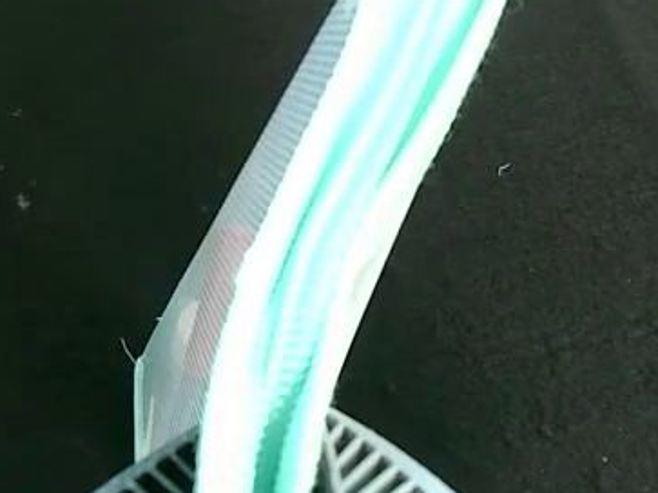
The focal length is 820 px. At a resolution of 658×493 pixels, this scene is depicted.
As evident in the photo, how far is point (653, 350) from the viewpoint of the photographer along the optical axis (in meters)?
0.280

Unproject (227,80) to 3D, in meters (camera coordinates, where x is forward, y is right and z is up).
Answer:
(0.284, -0.035, 0.056)

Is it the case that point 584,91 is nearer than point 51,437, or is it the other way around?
point 51,437

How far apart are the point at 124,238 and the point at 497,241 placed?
4.90 inches

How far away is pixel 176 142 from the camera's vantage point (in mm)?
276

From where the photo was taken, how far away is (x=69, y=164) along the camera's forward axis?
268 mm

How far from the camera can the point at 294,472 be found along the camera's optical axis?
0.114 m

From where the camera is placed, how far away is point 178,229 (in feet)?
0.878

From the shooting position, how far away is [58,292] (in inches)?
10.12

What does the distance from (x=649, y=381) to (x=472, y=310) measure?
65mm

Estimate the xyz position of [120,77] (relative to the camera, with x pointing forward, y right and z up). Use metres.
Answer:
(0.279, -0.070, 0.056)

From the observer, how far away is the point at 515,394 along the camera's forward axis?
0.883 ft

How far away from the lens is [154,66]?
28.2 cm

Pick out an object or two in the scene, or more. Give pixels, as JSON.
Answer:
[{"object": "pouch", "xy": [325, 236]}]

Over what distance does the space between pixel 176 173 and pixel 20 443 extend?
0.097 metres
